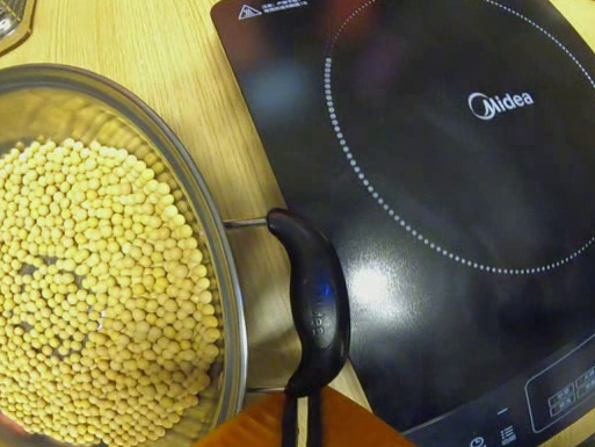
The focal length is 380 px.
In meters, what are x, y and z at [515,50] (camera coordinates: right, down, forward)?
(0.150, -0.133, 0.196)

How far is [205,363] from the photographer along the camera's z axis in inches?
7.25

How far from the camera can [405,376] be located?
0.510 feet

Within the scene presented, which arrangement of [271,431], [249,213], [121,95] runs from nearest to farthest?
1. [271,431]
2. [121,95]
3. [249,213]

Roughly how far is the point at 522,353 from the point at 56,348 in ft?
0.876

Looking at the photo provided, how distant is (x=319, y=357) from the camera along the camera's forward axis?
0.123 metres

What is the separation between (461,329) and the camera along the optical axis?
0.524 ft

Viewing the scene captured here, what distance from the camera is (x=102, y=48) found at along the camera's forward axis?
24.6 centimetres

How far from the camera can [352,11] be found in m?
0.199

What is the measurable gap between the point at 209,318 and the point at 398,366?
0.328ft

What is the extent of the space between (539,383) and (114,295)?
0.806ft

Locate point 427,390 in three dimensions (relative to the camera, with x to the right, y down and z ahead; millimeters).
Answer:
(62, 91, 154)

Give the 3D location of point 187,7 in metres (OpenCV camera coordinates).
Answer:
(-0.094, -0.209, 0.258)

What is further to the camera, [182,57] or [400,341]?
[182,57]

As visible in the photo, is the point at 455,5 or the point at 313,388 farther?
the point at 455,5

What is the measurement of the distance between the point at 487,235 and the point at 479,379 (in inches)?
3.26

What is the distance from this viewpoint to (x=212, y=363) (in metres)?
0.184

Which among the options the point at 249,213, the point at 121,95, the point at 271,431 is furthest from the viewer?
the point at 249,213

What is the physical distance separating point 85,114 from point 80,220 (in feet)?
0.233

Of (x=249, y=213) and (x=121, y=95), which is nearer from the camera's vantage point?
(x=121, y=95)

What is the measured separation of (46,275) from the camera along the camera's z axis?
19.1cm

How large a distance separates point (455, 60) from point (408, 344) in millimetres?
183

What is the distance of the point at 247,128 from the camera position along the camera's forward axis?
0.235 m
